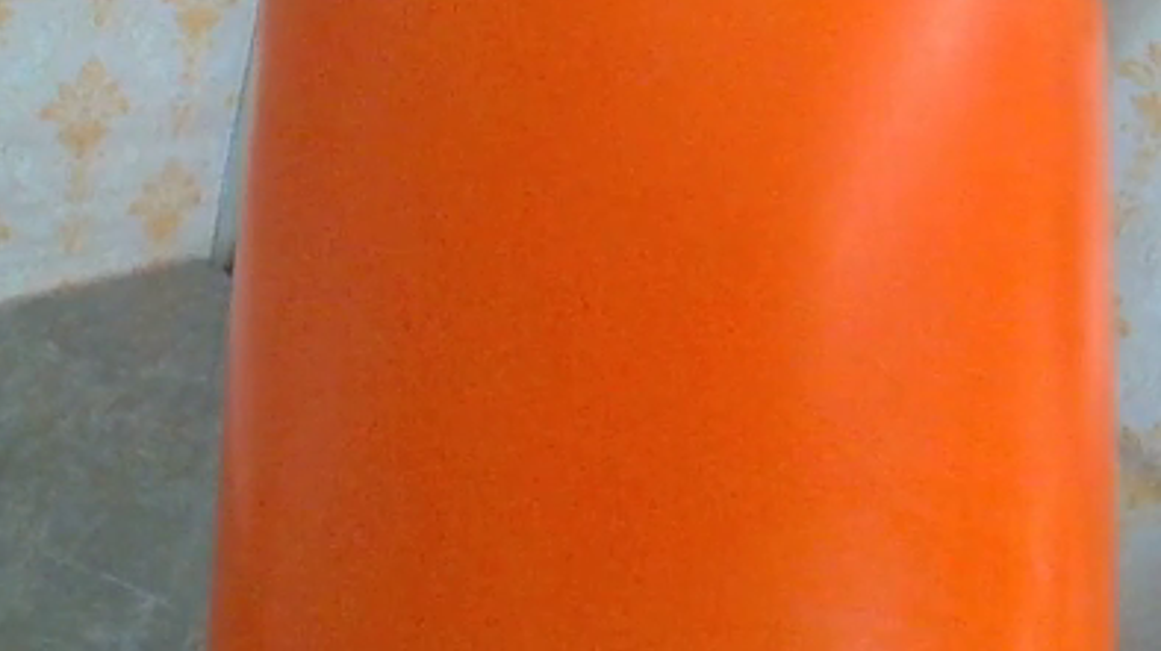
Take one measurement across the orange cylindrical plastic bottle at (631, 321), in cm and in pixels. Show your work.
True span ≈ 4.5 cm
Edges: (234, 321), (1106, 321)
Apparent span = 1106 - 234 = 872 px
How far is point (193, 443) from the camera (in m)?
0.525
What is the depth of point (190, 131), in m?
0.683
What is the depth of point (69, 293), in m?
0.622
